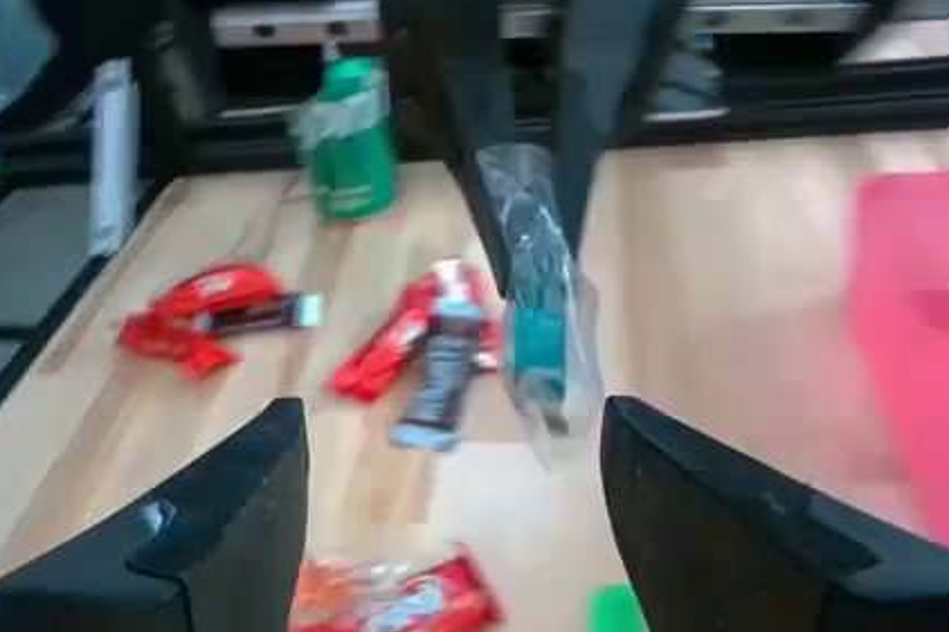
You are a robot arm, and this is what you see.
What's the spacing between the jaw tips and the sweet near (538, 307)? 47 millimetres.
